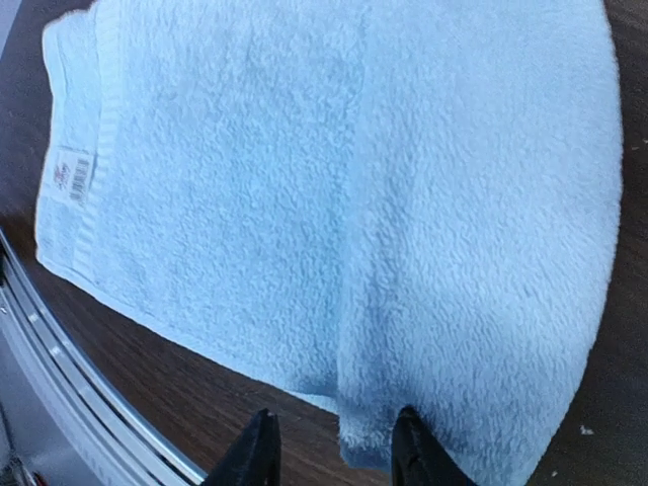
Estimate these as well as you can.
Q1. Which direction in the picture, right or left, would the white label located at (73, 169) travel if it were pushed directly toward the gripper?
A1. right

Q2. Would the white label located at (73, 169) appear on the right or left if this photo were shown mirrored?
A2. right

